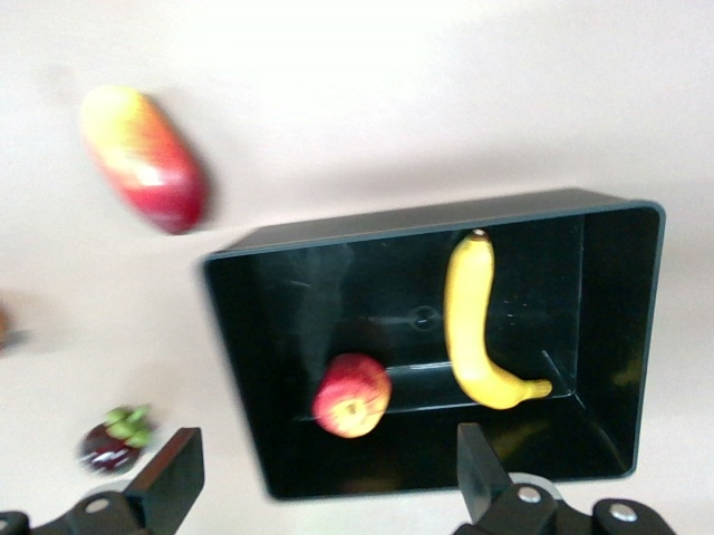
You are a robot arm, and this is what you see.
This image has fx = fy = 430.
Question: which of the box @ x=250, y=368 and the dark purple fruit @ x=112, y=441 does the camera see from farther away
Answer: dark purple fruit

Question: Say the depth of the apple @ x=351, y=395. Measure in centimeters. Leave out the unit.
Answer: 39.4

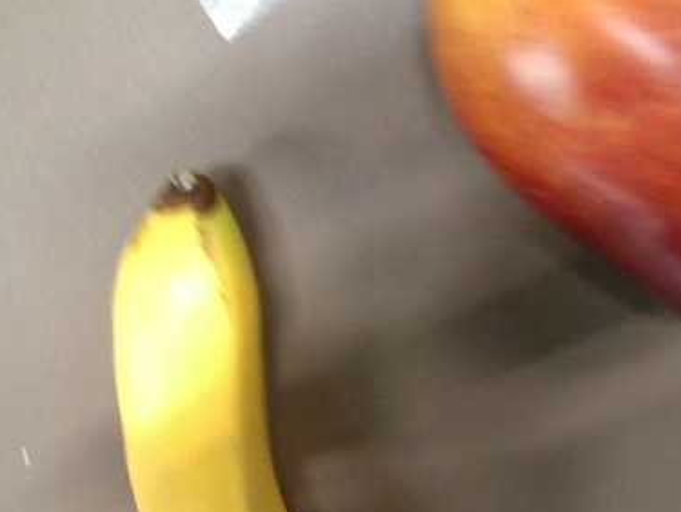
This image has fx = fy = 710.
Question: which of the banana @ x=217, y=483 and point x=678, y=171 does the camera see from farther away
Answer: banana @ x=217, y=483

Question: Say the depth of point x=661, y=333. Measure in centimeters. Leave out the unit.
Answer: 18.5

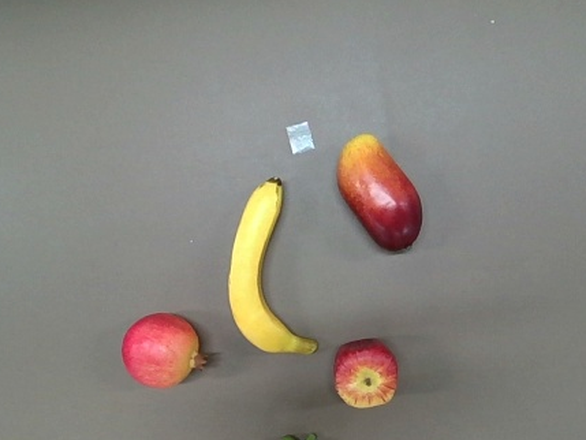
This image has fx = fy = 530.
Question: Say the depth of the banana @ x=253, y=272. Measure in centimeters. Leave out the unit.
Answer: 54.6

